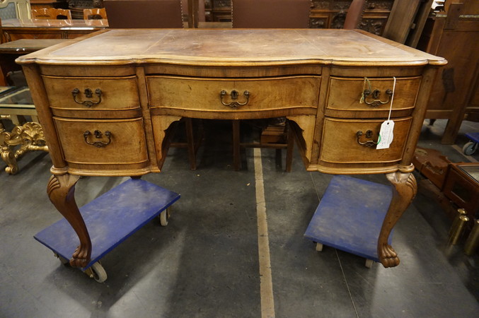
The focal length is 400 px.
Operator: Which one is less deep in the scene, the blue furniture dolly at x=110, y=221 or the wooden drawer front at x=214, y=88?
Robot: The wooden drawer front.
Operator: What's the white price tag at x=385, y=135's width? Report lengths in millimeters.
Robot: Roughly 49 millimeters.
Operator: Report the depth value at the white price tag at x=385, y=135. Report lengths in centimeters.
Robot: Roughly 131.8 centimeters.
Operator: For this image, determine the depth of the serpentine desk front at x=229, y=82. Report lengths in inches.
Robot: Roughly 49.7 inches.
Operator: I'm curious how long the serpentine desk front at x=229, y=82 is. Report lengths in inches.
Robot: Roughly 50.6 inches.
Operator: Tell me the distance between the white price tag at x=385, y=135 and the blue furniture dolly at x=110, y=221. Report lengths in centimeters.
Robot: Roughly 120.6 centimeters.
